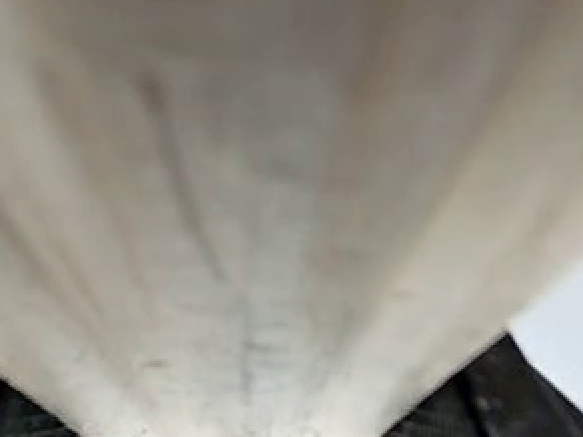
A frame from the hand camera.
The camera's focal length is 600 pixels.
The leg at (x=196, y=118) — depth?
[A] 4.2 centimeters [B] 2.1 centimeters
[A] 4.2 centimeters
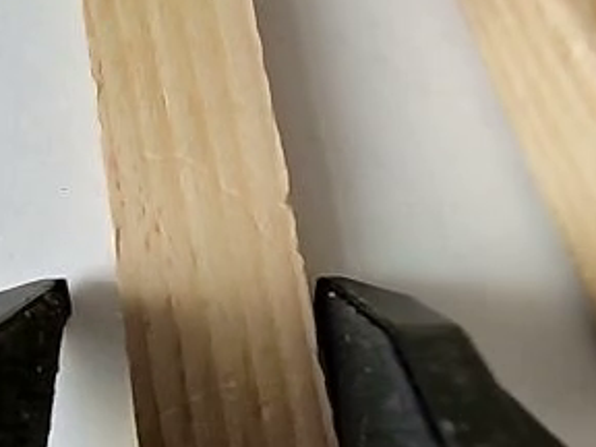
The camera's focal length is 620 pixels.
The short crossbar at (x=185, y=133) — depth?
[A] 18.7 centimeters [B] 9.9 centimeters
[B] 9.9 centimeters
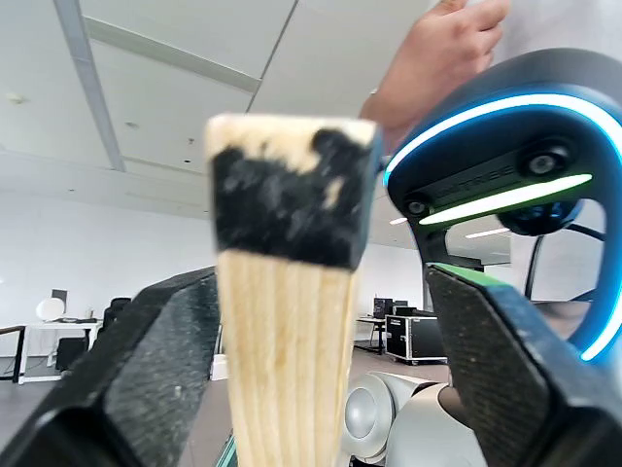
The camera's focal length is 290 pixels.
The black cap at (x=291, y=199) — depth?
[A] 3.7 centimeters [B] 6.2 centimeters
[B] 6.2 centimeters
